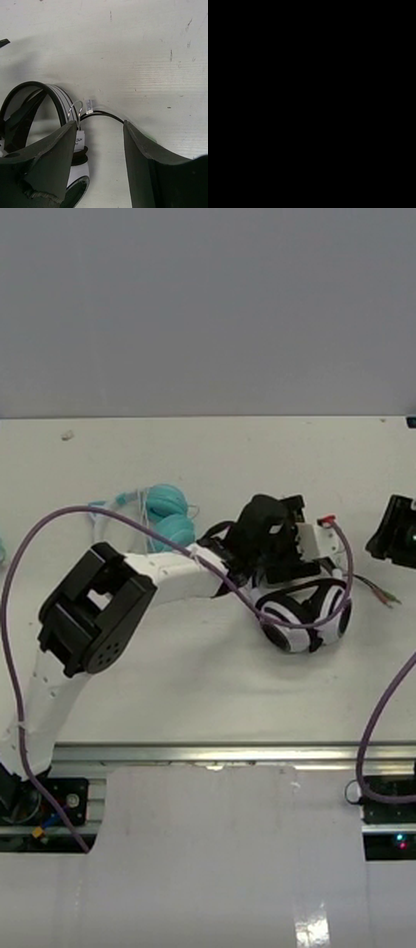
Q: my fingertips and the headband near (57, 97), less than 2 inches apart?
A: No
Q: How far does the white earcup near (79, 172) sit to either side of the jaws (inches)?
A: 1.2 inches left
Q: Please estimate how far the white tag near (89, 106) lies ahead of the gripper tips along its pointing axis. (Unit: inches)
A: About 3.5 inches
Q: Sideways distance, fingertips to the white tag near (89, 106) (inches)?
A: 0.9 inches left
